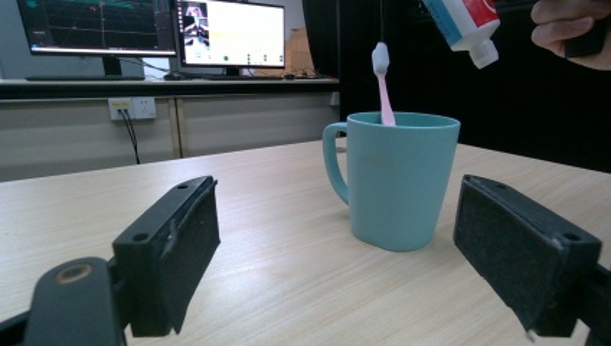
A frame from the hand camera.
The teal mug located at column 399, row 159: how wide? Answer in meters. Digits only.
0.105
What's the z-distance of the pink toothbrush located at column 381, row 61 from the camera? Answer in meters. Digits only.
0.293
